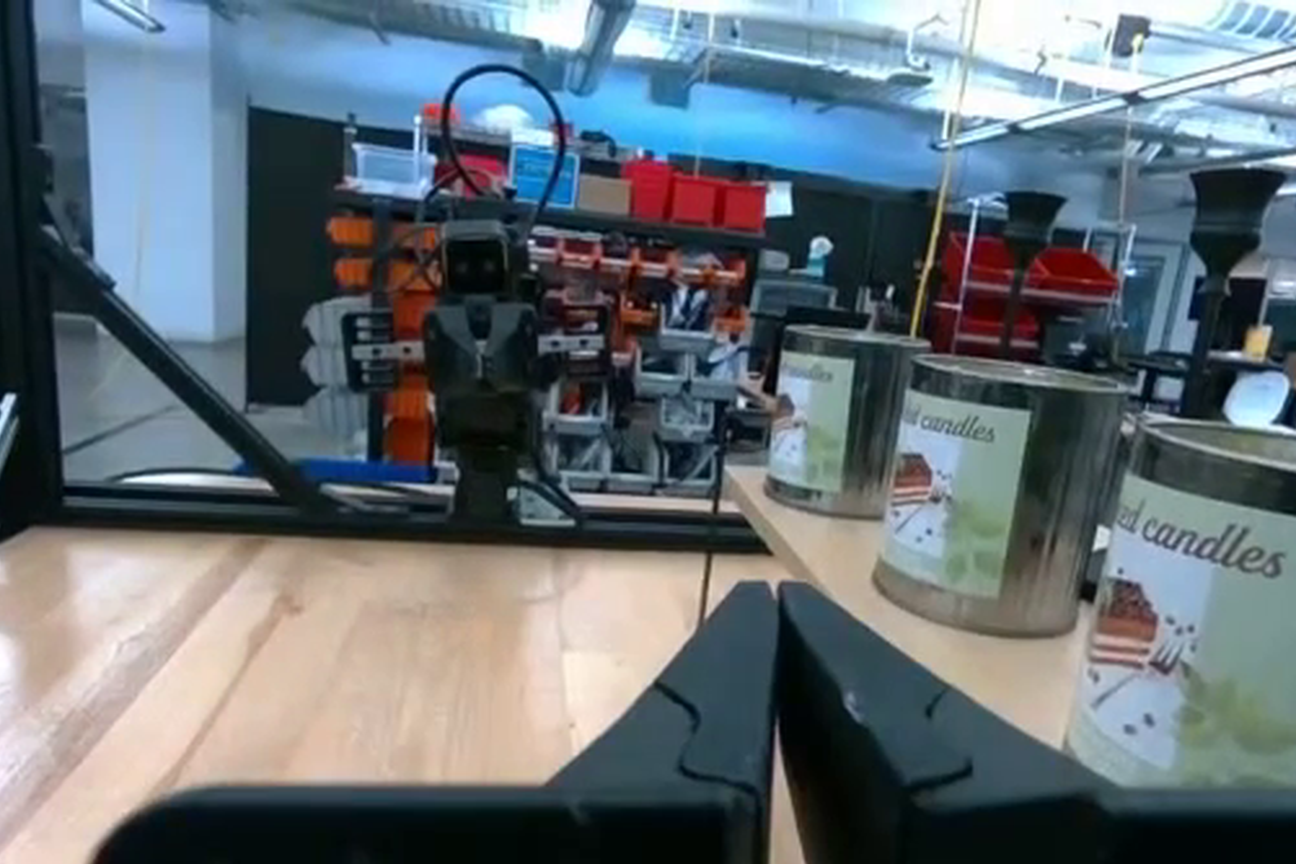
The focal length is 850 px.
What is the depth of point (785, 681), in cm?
9.1
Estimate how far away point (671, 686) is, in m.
0.07
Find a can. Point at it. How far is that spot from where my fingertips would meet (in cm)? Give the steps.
Where the fingertips would meet: at (766, 615), depth ~ 10.9 cm
Can: at (1007, 435), depth ~ 27.7 cm
Ahead = object depth - fingertip depth = 27.7 - 10.9 = 16.8 cm
Right of the fingertips ~ 9.6 cm
Down from the fingertips ~ -3.0 cm
Distance = sqrt(ahead**2 + right**2 + down**2) = sqrt(16.8**2 + 9.6**2 + (-3.0)**2) = 19.6 cm
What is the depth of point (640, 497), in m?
0.95
